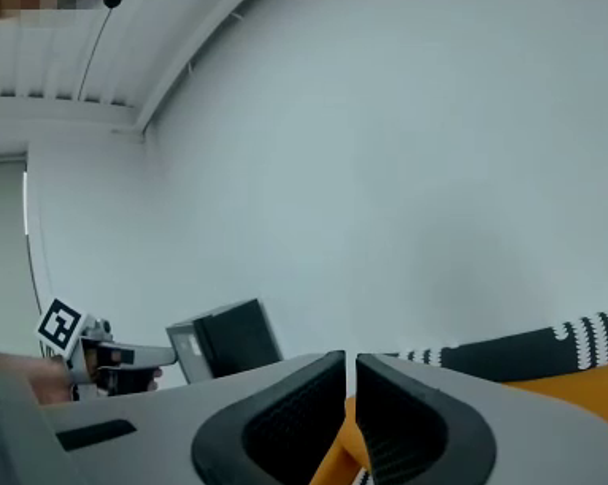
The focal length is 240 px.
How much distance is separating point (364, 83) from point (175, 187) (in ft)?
5.189

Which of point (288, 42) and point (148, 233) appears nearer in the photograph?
point (288, 42)

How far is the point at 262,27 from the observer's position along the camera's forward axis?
1116mm

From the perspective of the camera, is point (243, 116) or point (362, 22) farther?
point (243, 116)

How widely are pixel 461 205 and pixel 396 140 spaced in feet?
1.105

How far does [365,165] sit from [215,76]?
1266 millimetres

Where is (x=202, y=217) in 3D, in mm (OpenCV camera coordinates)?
(-685, -159, 1595)

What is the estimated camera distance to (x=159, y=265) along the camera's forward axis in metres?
1.925

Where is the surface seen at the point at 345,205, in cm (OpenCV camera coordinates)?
(16.5, -15.2, 95.5)

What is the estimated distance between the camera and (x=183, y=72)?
162.9 centimetres

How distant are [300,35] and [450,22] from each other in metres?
0.711

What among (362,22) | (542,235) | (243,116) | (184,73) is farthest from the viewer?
(184,73)

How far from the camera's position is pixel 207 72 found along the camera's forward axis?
1.438 meters

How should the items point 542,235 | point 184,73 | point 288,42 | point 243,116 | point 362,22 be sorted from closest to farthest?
point 542,235
point 362,22
point 288,42
point 243,116
point 184,73

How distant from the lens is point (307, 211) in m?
1.070

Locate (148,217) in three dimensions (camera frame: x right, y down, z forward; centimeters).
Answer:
(-132.7, -19.4, 192.6)

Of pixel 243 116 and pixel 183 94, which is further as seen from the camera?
pixel 183 94

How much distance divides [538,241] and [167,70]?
233.3 centimetres

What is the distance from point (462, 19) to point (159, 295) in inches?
99.27

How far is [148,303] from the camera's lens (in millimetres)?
1794

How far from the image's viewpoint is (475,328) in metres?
0.700

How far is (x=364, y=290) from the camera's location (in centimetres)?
95.6

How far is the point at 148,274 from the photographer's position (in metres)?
1.841
